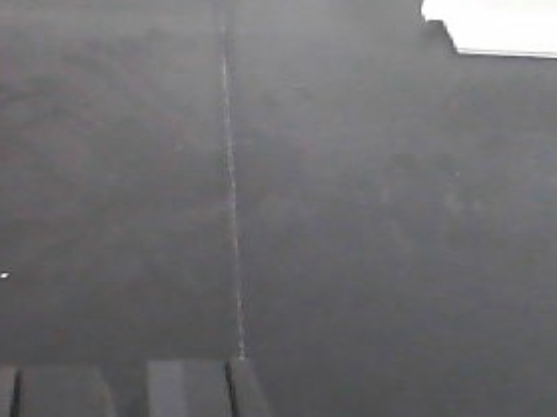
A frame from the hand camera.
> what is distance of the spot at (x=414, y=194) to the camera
0.468 m
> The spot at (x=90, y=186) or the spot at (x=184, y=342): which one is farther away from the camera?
The spot at (x=90, y=186)
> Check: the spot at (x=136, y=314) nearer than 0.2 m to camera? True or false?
False
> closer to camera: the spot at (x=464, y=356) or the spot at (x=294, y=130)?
The spot at (x=464, y=356)
